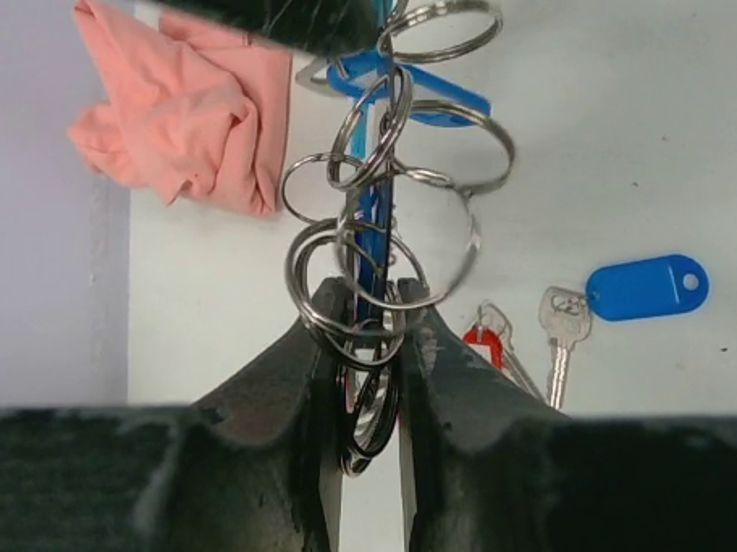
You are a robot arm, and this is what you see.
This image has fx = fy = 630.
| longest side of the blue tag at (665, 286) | 4.7 cm |
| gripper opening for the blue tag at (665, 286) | 2.1 cm |
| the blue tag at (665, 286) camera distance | 23.5 cm |
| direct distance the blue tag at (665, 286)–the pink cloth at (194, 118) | 30.0 cm |
